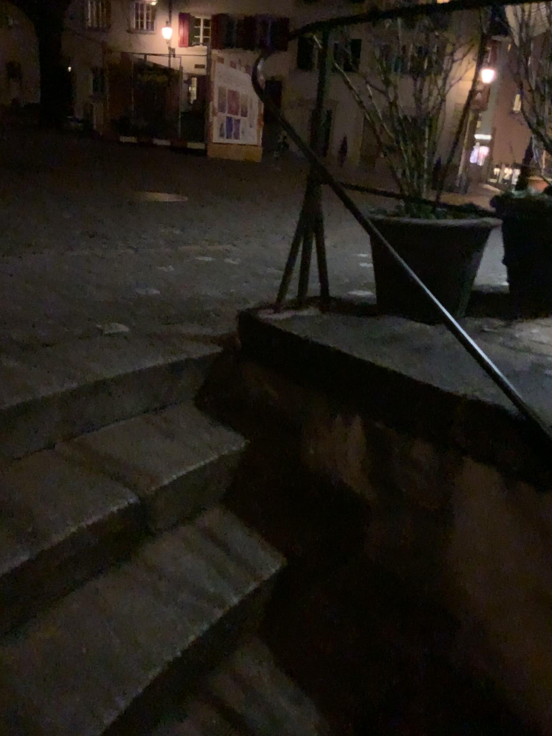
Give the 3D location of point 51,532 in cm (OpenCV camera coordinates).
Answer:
(-48, 37, 131)

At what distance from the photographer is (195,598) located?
1.40m

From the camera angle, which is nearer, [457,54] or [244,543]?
[244,543]

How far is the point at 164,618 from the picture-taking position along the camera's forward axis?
1.33 meters

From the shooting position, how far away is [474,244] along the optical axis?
207cm

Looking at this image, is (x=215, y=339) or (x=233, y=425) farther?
(x=215, y=339)

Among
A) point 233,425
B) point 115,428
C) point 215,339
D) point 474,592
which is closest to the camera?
point 474,592

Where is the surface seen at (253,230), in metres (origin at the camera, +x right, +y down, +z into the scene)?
(-0.15, -0.91, 4.26)

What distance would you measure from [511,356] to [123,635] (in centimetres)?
135

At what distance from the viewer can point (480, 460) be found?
148 centimetres

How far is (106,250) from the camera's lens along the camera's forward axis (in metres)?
3.45

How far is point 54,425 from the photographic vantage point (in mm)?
1629

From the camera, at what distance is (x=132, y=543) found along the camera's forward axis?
4.92ft

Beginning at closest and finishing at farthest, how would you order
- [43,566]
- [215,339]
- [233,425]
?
[43,566] → [233,425] → [215,339]

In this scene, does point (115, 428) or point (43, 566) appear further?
point (115, 428)

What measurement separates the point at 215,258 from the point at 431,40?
1.73m

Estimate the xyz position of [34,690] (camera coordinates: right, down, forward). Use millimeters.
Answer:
(-446, 612, 1127)

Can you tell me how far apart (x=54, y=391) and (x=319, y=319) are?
0.88 metres

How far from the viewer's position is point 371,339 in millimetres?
1885

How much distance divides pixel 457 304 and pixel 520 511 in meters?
0.93

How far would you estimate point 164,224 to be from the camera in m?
4.35

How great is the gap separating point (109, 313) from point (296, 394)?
32.2 inches

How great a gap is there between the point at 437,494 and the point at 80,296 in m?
1.65
